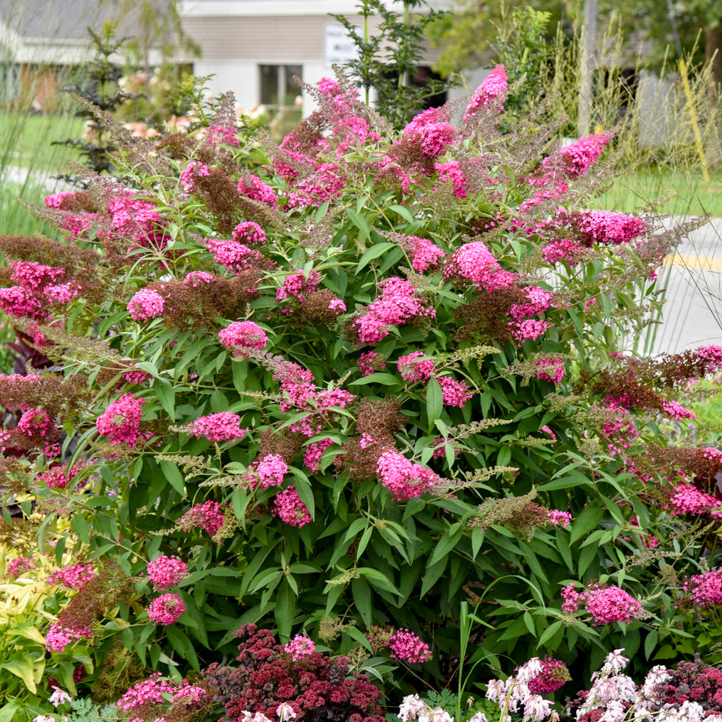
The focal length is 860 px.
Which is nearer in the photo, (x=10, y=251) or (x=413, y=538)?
(x=413, y=538)

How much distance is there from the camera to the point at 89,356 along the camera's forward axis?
8.46 ft

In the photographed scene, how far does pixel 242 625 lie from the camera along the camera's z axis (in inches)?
99.5

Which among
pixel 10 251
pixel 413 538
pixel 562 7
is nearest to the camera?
pixel 413 538

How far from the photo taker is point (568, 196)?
9.28ft

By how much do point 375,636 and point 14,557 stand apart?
68.9 inches

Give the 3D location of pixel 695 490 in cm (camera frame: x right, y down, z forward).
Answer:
(108, 42, 277)

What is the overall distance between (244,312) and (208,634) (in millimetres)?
1074

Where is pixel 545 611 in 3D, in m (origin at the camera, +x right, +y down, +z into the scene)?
(0.54, 0.73, 2.51)

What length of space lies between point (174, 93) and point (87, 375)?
424cm

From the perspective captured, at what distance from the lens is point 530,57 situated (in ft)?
19.9

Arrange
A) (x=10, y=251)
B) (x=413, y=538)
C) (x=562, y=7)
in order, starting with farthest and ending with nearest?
(x=562, y=7), (x=10, y=251), (x=413, y=538)

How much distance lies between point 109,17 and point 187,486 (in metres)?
8.51

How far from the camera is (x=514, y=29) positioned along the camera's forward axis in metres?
6.12

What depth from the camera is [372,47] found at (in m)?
5.56

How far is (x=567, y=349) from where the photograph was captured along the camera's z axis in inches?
115

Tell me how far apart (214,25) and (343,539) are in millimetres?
26687

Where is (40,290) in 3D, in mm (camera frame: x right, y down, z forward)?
(-1110, -244, 2979)

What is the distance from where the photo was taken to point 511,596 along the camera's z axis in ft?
9.05

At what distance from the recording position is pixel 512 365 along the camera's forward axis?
8.64 feet

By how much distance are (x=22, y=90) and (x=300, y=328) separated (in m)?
5.33

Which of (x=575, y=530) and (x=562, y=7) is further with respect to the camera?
(x=562, y=7)
